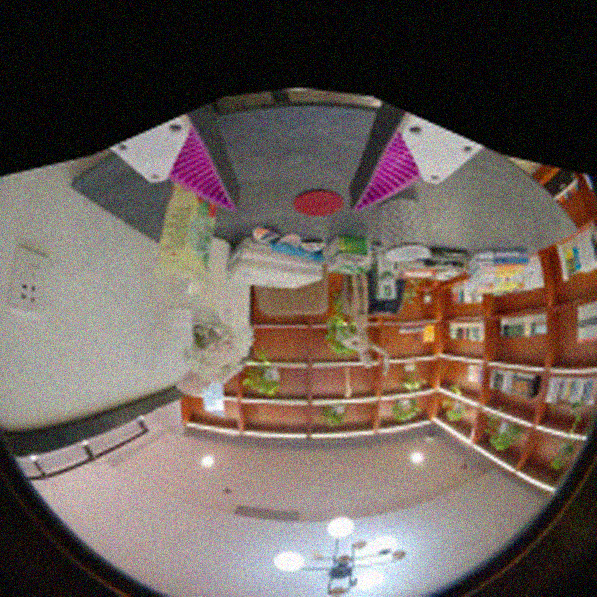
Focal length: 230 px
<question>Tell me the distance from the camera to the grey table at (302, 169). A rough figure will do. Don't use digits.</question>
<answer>Two hundred eighty-six millimetres.</answer>
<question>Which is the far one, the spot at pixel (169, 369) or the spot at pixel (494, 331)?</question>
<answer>The spot at pixel (494, 331).</answer>
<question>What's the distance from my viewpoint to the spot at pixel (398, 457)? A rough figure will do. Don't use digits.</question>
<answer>One thousand nine hundred thirty-nine millimetres.</answer>
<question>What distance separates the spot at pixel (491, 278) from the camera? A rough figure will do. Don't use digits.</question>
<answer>Five hundred fifty-six millimetres.</answer>
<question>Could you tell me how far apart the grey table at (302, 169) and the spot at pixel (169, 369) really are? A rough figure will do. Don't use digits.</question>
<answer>Six hundred one millimetres.</answer>
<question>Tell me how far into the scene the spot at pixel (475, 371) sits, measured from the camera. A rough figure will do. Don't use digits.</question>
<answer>One thousand eight hundred two millimetres.</answer>
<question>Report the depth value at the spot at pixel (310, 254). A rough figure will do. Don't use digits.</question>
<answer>Six hundred seventeen millimetres.</answer>
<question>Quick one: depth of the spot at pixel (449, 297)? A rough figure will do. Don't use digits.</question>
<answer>Two thousand four hundred eighty millimetres.</answer>
